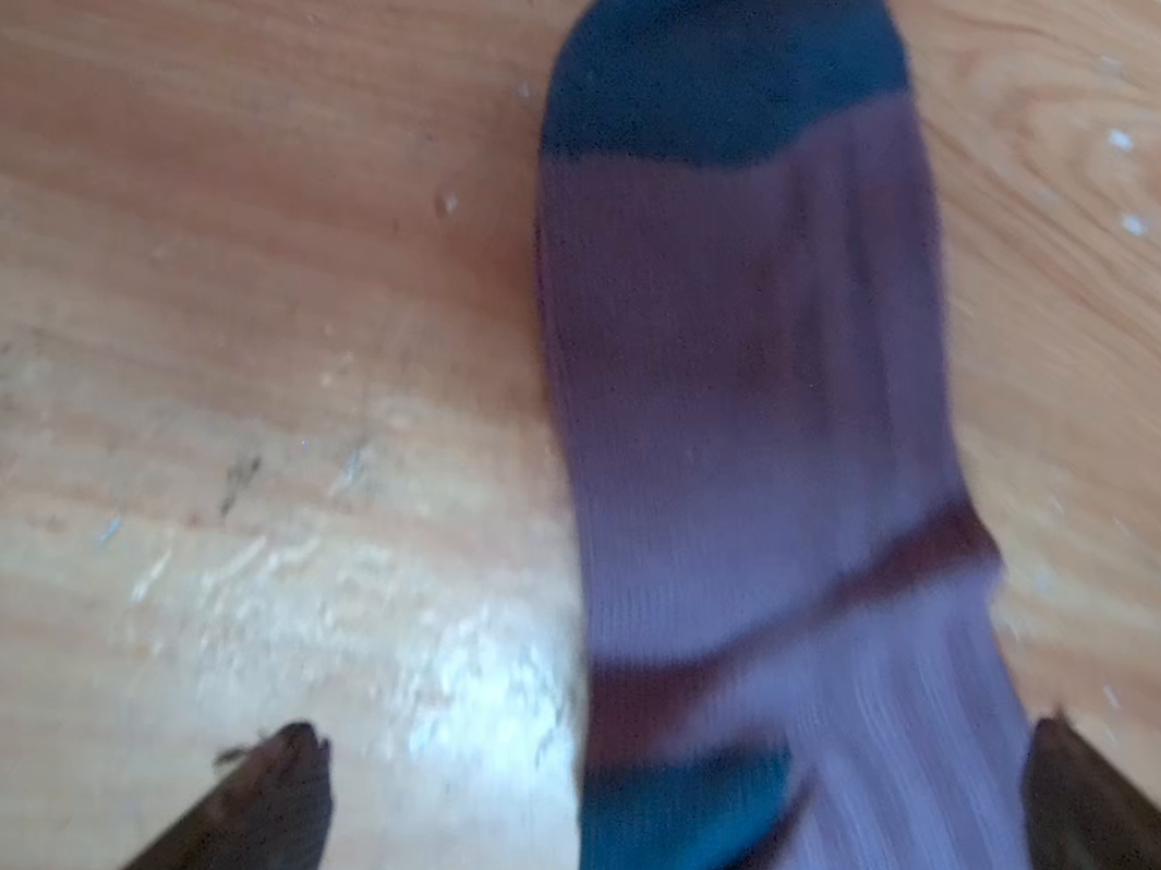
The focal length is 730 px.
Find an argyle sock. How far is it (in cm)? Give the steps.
Pixel: (806, 849)
Edges: (576, 514), (958, 463)
Apparent span = √((958 − 576)² + (514 − 463)²) = 385 px
Real span ≈ 8.0 cm
Distance from the camera = focal length × real span / apparent span = 730 × 8.0 / 385 = 15.2 cm
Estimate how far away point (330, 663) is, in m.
0.143
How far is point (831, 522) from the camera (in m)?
0.147
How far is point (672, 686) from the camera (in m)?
0.144
